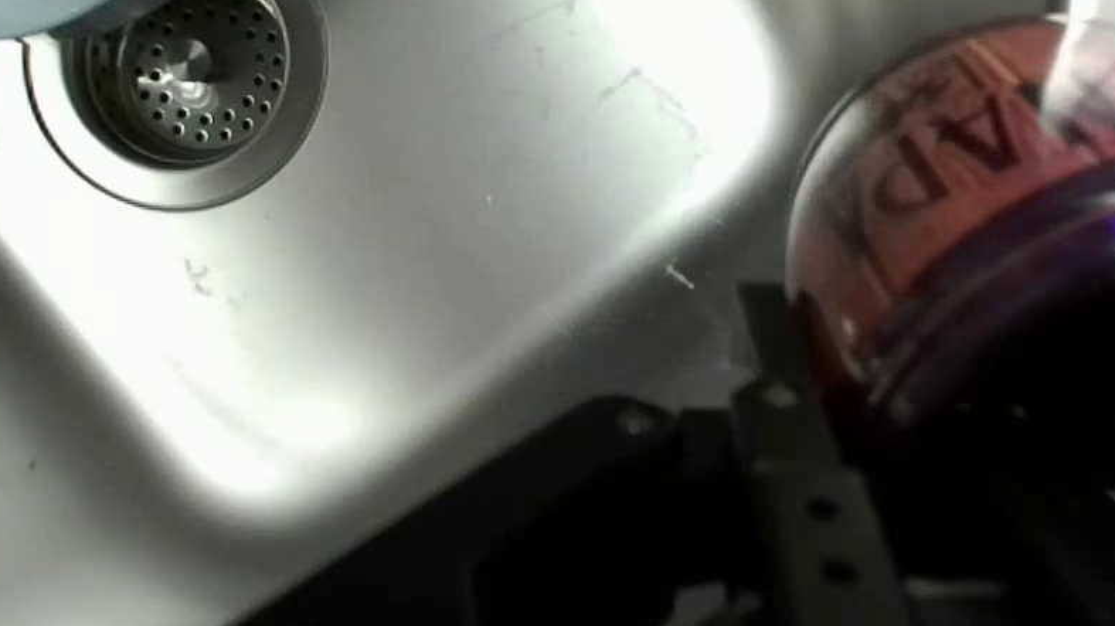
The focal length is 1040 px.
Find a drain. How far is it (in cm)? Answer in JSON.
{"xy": [173, 98], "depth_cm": 40.3}
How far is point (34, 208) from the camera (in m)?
0.41
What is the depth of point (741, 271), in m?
0.39
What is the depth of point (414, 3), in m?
0.39
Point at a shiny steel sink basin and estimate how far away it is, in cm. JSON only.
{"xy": [65, 402], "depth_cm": 39.5}
